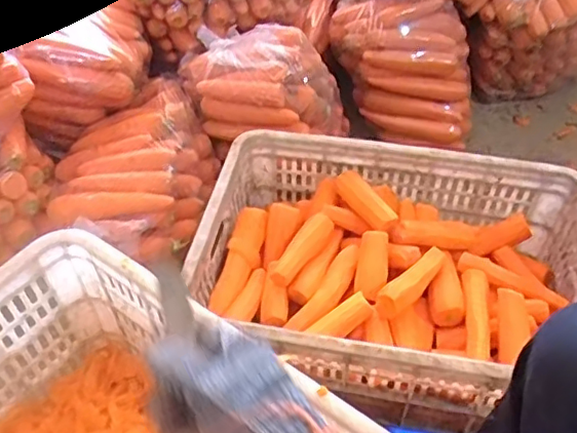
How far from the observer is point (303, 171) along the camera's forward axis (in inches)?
38.70

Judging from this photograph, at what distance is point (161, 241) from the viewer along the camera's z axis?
98.3 cm

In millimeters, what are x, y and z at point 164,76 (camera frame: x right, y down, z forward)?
(-242, -274, 1160)

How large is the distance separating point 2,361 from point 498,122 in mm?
1218

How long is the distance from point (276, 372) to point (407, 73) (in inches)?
40.60

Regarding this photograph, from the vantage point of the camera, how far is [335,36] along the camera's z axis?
1.287 meters

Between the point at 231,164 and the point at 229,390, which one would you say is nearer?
the point at 229,390

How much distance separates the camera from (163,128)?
3.371 feet

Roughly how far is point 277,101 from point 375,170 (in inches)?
9.14

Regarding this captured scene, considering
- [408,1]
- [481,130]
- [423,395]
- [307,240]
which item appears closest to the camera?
[423,395]

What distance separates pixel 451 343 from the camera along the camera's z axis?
81.9 centimetres

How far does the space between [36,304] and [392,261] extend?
490 mm

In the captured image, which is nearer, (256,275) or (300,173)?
(256,275)

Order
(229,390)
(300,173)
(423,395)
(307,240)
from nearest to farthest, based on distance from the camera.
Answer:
(229,390) → (423,395) → (307,240) → (300,173)

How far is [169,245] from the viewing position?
0.984 m

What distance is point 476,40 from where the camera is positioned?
57.23 inches

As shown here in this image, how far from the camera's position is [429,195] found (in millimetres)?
972

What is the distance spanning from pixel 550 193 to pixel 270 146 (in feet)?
1.453

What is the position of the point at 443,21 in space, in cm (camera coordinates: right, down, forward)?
(33.5, -42.4, 128.6)

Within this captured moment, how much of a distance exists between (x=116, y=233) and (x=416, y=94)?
0.706m

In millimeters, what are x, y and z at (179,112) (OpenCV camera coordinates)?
(-195, -186, 1057)

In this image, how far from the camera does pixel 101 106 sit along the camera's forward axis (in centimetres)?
112.9

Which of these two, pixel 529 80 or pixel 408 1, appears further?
pixel 529 80
